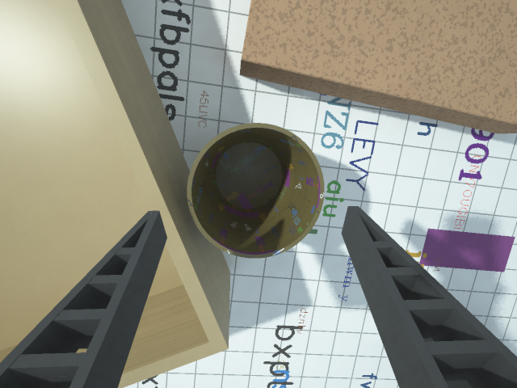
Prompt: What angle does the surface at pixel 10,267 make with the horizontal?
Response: approx. 0 degrees

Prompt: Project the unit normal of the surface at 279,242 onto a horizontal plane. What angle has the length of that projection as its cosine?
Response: approx. 0 degrees

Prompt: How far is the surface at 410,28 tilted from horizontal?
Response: approx. 0 degrees

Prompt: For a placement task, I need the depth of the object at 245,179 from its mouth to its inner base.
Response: approx. 8 cm

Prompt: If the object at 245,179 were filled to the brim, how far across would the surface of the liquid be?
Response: approx. 8 cm

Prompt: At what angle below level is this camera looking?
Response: approx. 78 degrees

